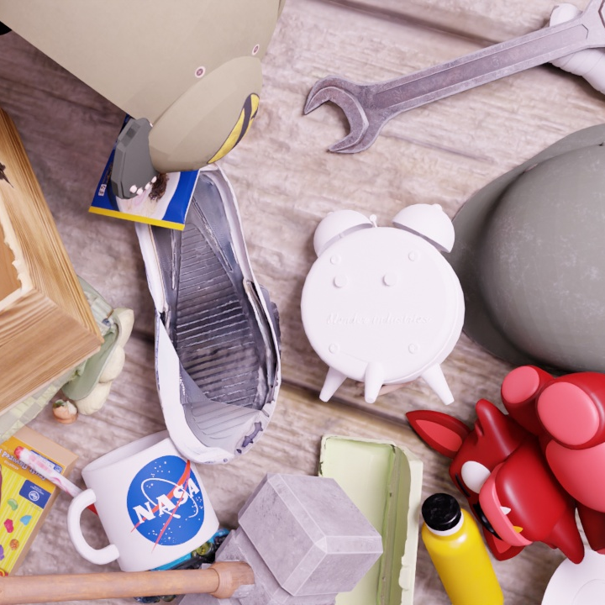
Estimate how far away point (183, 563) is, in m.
0.669
